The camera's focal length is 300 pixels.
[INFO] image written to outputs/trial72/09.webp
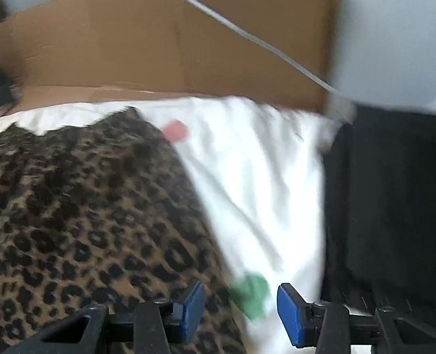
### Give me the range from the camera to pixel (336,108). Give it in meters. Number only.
0.401

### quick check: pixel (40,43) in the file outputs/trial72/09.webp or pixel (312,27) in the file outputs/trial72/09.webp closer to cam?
pixel (312,27) in the file outputs/trial72/09.webp

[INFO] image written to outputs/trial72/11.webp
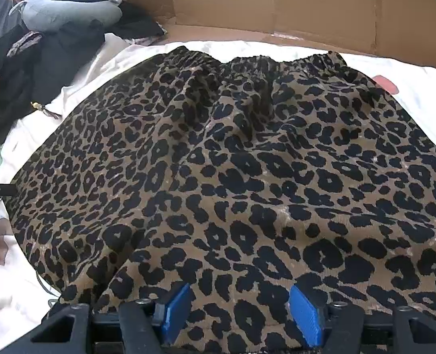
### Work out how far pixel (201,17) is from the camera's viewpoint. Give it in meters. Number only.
0.643

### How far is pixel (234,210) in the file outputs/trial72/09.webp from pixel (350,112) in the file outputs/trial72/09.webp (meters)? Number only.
0.231

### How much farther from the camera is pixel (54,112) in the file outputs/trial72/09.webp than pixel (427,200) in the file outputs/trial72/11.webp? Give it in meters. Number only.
0.285

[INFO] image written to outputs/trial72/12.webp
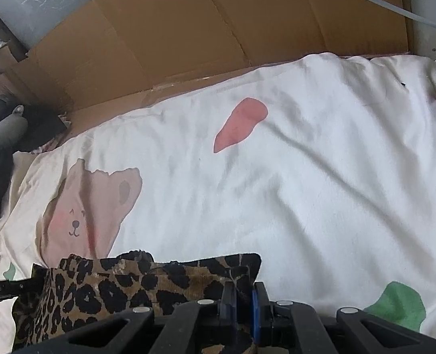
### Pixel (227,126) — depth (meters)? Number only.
0.335

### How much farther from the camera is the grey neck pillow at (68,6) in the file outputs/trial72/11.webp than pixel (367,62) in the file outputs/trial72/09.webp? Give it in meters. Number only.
0.190

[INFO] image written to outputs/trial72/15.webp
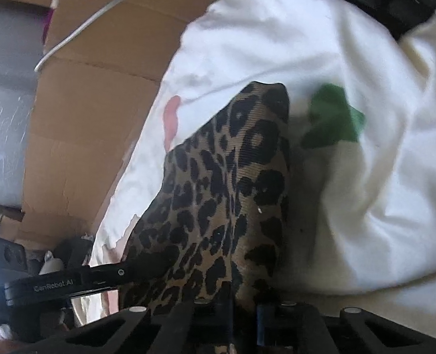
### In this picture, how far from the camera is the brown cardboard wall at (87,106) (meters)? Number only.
0.486

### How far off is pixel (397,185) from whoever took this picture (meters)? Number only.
0.102

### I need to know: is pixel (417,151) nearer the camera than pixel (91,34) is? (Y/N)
Y

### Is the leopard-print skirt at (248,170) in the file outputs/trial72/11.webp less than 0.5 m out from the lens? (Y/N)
Y

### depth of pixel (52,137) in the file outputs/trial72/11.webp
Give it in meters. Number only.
0.407

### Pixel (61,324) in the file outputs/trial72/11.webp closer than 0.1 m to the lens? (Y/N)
Y

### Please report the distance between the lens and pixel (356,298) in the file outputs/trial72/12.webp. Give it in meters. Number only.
0.166

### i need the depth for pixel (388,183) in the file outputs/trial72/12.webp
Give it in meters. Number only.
0.200

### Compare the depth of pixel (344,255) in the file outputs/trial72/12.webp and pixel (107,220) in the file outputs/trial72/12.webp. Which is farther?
pixel (107,220) in the file outputs/trial72/12.webp

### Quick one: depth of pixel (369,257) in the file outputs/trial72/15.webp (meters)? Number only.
0.107

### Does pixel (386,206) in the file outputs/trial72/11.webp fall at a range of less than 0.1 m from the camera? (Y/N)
N

